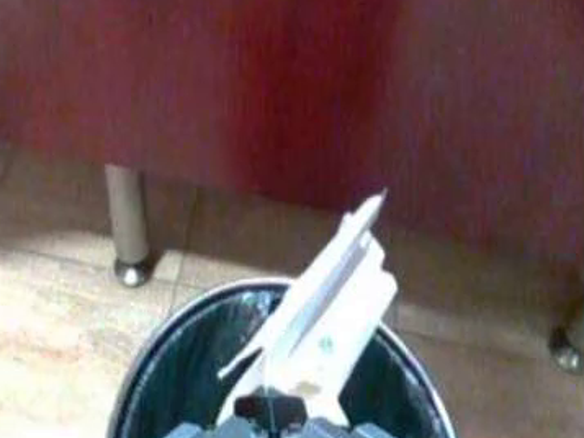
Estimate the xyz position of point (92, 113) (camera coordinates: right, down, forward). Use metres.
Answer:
(-0.204, -0.080, 0.527)

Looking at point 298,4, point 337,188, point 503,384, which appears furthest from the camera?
point 503,384

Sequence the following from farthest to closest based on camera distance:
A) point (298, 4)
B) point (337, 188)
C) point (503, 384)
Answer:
point (503, 384)
point (337, 188)
point (298, 4)

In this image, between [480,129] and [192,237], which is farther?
[192,237]

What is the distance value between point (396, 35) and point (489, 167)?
143mm

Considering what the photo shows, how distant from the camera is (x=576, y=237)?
56.2 cm

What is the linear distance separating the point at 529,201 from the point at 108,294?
0.517 meters

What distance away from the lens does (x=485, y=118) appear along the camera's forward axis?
0.495 m

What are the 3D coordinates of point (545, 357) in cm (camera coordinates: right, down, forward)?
(33.9, 14.1, 74.9)

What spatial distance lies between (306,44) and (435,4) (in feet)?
0.350

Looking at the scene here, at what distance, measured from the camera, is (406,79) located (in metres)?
0.481

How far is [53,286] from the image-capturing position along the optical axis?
0.705 metres

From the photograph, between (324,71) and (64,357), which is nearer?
(324,71)

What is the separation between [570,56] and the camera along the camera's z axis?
0.459 metres

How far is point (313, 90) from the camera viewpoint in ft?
1.620

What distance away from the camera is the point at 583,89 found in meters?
0.474

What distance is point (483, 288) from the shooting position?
800 mm

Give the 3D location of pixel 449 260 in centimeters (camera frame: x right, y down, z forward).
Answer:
(23.1, 4.8, 81.9)

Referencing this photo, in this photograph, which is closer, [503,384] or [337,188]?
[337,188]

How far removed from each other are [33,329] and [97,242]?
0.440 ft

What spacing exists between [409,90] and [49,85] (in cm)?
34.6

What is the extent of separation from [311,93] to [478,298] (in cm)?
42.1

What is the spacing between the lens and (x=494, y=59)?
0.465m
